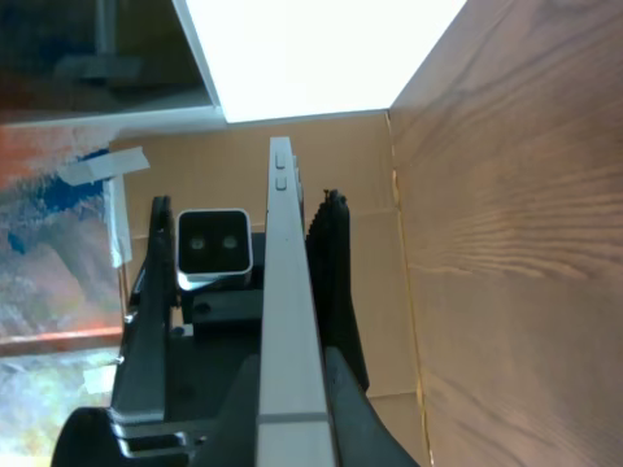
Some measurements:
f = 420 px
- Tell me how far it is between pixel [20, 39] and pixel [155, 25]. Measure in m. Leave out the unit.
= 0.292
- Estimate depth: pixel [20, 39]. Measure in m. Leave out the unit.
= 0.854
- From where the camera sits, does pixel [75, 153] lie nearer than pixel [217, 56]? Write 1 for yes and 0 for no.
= 0
